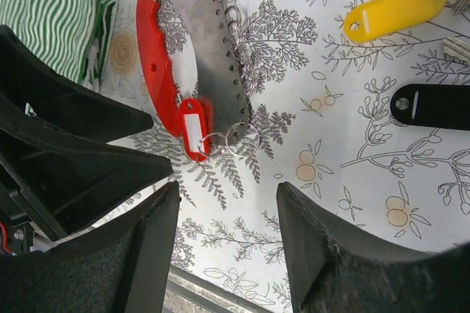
Operator: How big is the gap between the gripper tips and the green-and-white striped cloth @ column 59, row 12?
A. 282 mm
B. 799 mm
C. 168 mm
D. 475 mm
Robot: A
